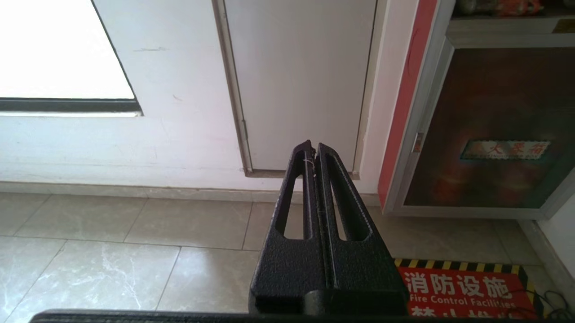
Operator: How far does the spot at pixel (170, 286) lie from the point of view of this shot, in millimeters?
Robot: 1251 millimeters
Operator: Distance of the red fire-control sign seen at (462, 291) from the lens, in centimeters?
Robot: 116.7 centimeters
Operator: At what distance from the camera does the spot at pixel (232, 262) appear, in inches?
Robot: 52.0 inches
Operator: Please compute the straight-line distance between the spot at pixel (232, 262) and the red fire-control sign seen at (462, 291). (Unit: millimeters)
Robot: 978 millimeters
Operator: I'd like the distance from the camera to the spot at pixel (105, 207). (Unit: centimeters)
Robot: 161.5 centimeters
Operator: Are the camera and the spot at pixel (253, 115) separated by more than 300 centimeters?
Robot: nope
